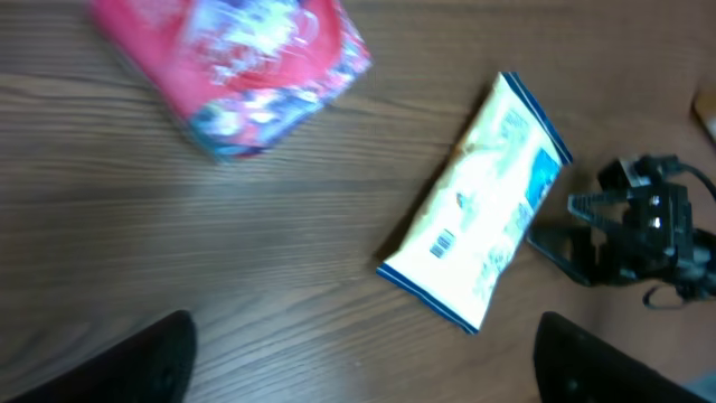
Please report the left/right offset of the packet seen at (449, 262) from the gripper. Measured sideways from the fingers, the position of the packet seen at (449, 262) is 8.1 cm to the right.
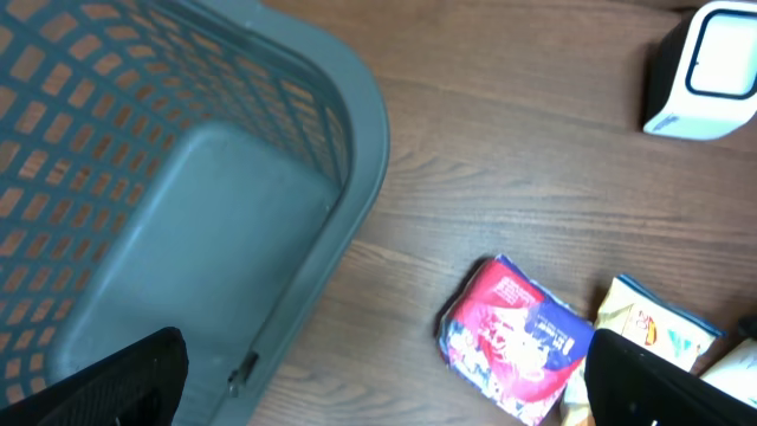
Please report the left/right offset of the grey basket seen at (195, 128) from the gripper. Measured sideways from the fingers, the position of the grey basket seen at (195, 128) is 21.9 cm to the left.
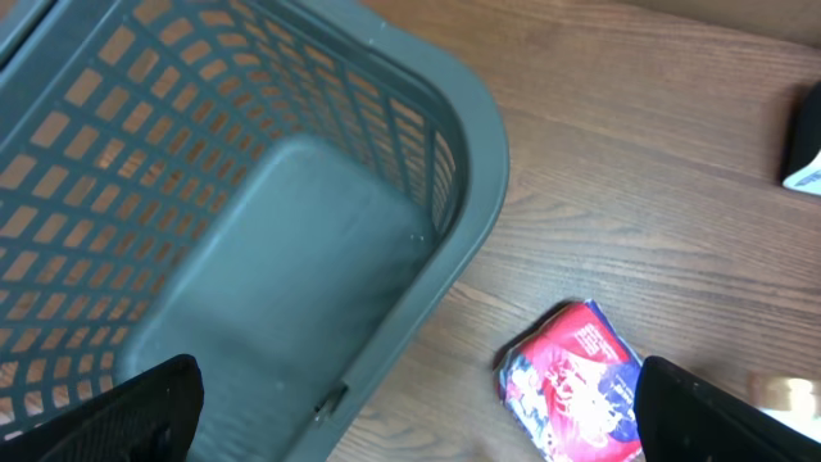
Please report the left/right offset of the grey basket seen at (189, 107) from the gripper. Measured sideways from the fingers, the position of the grey basket seen at (189, 107) is 19.4 cm to the left.
